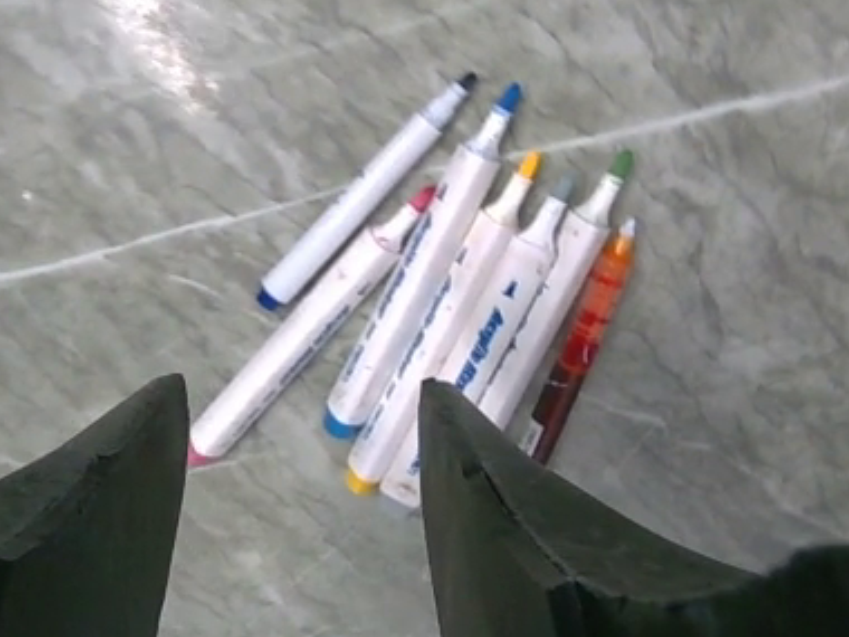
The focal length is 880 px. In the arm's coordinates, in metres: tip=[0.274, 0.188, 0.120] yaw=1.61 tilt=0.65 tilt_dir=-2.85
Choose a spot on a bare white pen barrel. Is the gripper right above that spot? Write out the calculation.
Bare white pen barrel: pixel (418, 132)
Spot straight below the gripper: (381, 269)
Offset right in the image ≈ 0.009 m
Offset up in the image ≈ 0.037 m
Image right, in the arm's axes = (cos(yaw), sin(yaw)) = (cos(1.61), sin(1.61)) = (-0.039, 0.999)
Image up, in the arm's axes = (-sin(yaw), cos(yaw)) = (-0.999, -0.039)
Move = offset right · image right + offset up · image up = 0.009 · (-0.039, 0.999) + 0.037 · (-0.999, -0.039) = (-0.037, 0.008) m
New position = tip + move = (0.274, 0.188) + (-0.037, 0.008) = (0.237, 0.196) m
Length of the move = √((-0.037)² + 0.008²) = 0.038 m
Lined up (within 0.02 m)? 0.038 ≥ 0.02, so no
